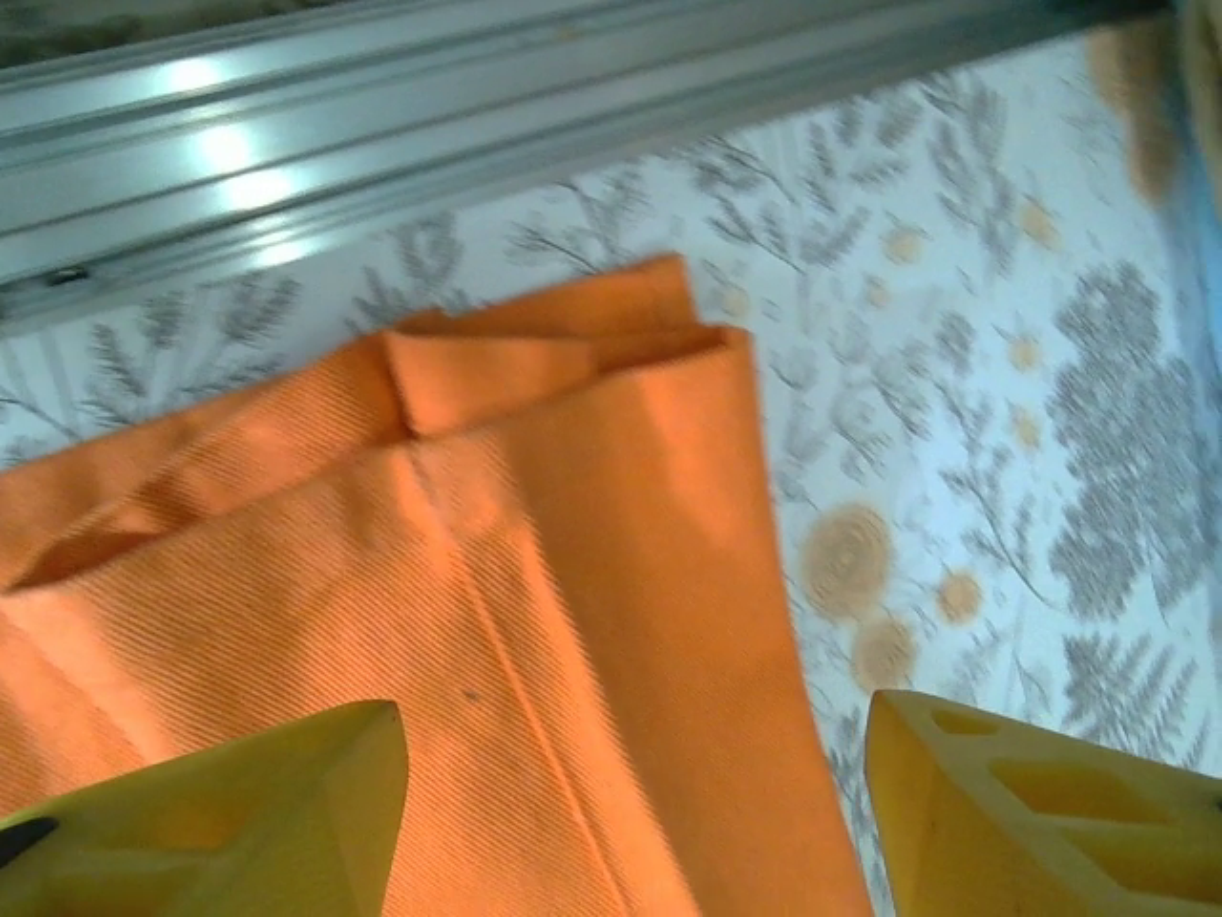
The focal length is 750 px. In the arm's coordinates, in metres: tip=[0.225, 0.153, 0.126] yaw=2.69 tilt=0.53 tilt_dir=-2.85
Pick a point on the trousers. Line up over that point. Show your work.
Trousers: at (573, 574)
Going straight down, the gripper lands at: (479, 573)
Error right in the image ≈ 0.024 m
Error up in the image ≈ -0.003 m
Image right, in the arm's axes = (cos(yaw), sin(yaw)) = (cos(2.69), sin(2.69)) = (-0.900, 0.436)
Image up, in the arm's axes = (-sin(yaw), cos(yaw)) = (-0.436, -0.900)
Move = error right × image right + error up × image up = 0.024 × (-0.900, 0.436) + (-0.003) × (-0.436, -0.900) = (-0.020, 0.013) m
Target = tip + move = (0.225, 0.153) + (-0.020, 0.013) = (0.205, 0.166) m
Distance to move = √((-0.020)² + 0.013²) = 0.024 m
Lined up already (within 0.02 m)? 0.024 ≥ 0.02, so no
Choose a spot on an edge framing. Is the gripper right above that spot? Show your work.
Edge framing: at (210, 144)
Going straight down, the gripper lands at: (479, 573)
Error right in the image ≈ -0.054 m
Error up in the image ≈ 0.105 m
Image right, in the arm's axes = (cos(yaw), sin(yaw)) = (cos(2.69), sin(2.69)) = (-0.900, 0.436)
Image up, in the arm's axes = (-sin(yaw), cos(yaw)) = (-0.436, -0.900)
Move = error right × image right + error up × image up = -0.054 × (-0.900, 0.436) + 0.105 × (-0.436, -0.900) = (0.003, -0.118) m
Target = tip + move = (0.225, 0.153) + (0.003, -0.118) = (0.228, 0.035) m
Distance to move = √(0.003² + (-0.118)²) = 0.118 m
Lined up (within 0.02 m)? 0.118 ≥ 0.02, so no
